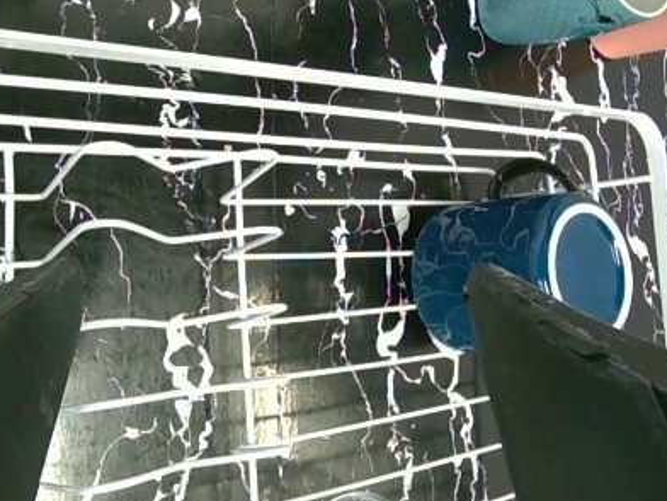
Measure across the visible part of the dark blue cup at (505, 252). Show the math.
Physical size ≈ 11.1 cm
Edges: (412, 266), (623, 235)
Size in the image = sqrt((623 - 412)^2 + (266 - 235)^2) = 213 px
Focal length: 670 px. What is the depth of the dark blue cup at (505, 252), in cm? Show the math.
Distance = focal length * physical size / size in the image = 670 * 11.1 / 213 = 34.9 cm
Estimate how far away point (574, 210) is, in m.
0.332
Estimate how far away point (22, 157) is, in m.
0.303
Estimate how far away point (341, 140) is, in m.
0.393
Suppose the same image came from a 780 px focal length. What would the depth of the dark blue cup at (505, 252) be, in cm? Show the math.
Distance = focal length * physical size / size in the image = 780 * 11.1 / 213 = 40.6 cm
